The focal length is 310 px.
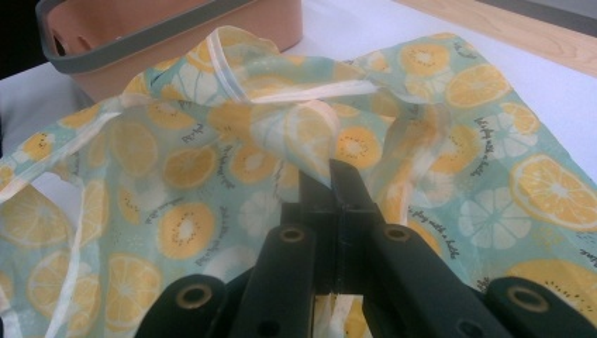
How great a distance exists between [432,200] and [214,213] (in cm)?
14.5

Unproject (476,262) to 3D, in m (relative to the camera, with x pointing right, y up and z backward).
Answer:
(0.108, -0.057, -0.184)

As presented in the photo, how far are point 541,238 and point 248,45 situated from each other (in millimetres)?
199

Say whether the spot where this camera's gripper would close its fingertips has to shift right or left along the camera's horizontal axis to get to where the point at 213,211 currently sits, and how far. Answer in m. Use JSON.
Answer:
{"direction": "left", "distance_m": 0.058}

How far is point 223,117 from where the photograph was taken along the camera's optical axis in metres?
0.14

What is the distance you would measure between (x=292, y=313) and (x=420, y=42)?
31.8 cm

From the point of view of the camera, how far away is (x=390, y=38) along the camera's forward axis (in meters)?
0.35

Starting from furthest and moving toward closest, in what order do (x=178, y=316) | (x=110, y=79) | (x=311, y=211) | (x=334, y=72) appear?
(x=110, y=79) → (x=334, y=72) → (x=311, y=211) → (x=178, y=316)

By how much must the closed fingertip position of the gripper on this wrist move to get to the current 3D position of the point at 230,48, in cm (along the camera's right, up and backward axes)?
(-4.1, 6.4, -3.4)

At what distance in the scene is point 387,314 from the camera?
6.3cm

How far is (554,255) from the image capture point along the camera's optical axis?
171 mm

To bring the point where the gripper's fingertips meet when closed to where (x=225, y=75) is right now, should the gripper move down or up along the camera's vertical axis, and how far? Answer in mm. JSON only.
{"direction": "up", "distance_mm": 46}

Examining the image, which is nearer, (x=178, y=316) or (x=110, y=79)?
(x=178, y=316)

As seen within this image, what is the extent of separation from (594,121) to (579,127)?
1.4 centimetres

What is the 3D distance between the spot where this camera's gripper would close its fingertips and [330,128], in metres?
0.03

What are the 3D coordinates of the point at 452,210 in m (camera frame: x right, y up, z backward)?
(0.104, -0.028, -0.205)

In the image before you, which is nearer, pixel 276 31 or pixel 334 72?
pixel 334 72

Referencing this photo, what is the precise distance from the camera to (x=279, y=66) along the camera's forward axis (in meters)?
0.15

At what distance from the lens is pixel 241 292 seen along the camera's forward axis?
6.4cm

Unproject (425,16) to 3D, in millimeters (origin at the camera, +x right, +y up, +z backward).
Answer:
(156, 187, -372)

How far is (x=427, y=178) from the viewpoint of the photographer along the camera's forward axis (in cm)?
22.1

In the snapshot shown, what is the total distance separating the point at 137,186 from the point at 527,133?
0.26 meters

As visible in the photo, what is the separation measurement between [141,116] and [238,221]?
7.9cm

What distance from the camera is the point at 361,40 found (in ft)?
1.17

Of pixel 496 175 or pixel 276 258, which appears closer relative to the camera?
pixel 276 258

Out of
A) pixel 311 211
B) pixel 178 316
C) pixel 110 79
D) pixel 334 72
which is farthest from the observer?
pixel 110 79

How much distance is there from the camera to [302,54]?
35.5cm
